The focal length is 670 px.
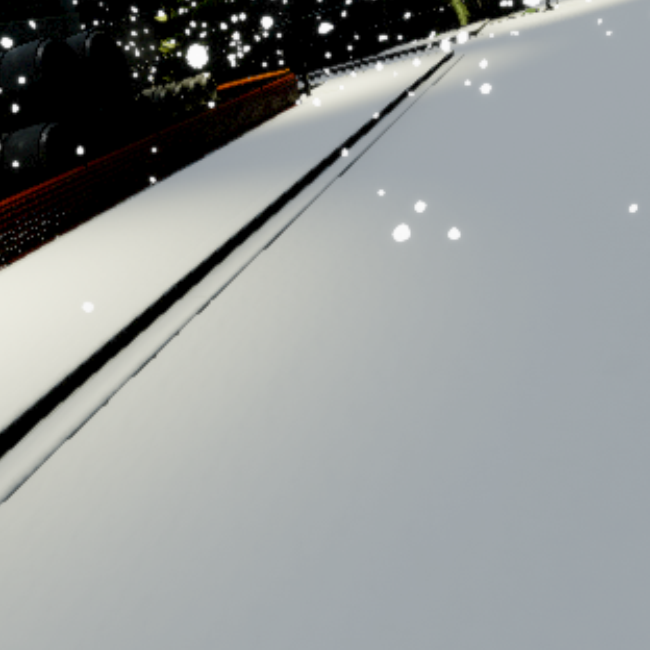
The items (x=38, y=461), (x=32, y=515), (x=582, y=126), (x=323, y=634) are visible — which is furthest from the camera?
(x=582, y=126)

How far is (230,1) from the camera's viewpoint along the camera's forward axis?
43644 mm

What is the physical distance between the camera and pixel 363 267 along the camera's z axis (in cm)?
754

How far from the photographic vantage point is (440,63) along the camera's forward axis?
84.9ft

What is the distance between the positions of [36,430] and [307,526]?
2848mm

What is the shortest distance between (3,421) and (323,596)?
3282mm

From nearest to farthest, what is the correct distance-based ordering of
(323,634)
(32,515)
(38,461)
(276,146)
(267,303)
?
(323,634), (32,515), (38,461), (267,303), (276,146)

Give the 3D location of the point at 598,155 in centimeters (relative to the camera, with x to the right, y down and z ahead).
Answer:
(352, -213, 965)

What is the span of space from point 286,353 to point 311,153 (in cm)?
892

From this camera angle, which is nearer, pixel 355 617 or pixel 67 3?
pixel 355 617

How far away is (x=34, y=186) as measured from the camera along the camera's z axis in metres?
11.8

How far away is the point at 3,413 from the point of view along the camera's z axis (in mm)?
5164

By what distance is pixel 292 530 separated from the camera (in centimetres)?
359

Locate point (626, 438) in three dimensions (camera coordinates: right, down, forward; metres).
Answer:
(1.64, 0.66, 3.84)

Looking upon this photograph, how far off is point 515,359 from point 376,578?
2271 millimetres

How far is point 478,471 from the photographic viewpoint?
3.78 m

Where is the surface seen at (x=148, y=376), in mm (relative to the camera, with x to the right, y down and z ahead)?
(-1646, 492, 6026)

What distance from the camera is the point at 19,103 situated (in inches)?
654

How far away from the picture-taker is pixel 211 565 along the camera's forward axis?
3.44 meters

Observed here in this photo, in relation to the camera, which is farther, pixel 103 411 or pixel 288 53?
pixel 288 53

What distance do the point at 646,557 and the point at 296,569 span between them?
5.23 feet

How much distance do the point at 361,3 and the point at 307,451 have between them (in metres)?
41.9

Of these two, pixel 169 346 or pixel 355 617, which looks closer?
pixel 355 617
